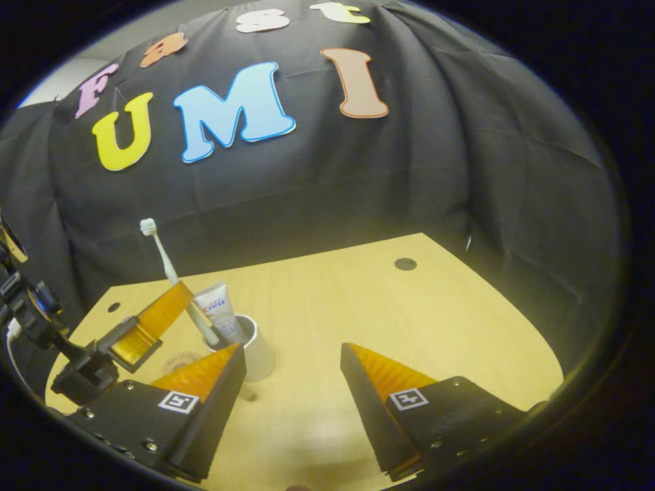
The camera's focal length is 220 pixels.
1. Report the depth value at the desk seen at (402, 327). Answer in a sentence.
The estimated depth of the desk seen at (402, 327) from the camera is 31.8 centimetres.
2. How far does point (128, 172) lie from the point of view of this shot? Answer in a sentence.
The z-distance from the camera to point (128, 172) is 44.9 centimetres.
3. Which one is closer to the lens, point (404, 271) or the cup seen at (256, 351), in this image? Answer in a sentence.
In this photo, of point (404, 271) and the cup seen at (256, 351), the one closer to the camera is the cup seen at (256, 351).
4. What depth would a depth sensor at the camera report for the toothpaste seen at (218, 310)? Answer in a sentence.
The toothpaste seen at (218, 310) lies at roughly 21.8 centimetres from the camera.
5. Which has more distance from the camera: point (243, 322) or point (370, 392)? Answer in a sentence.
Between point (370, 392) and point (243, 322), the object deeper in the scene is point (243, 322).
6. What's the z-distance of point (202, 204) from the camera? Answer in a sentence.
The camera is separated from point (202, 204) by 54.1 centimetres.
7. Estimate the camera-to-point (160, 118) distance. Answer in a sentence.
Point (160, 118) has a depth from the camera of 41.2 centimetres.
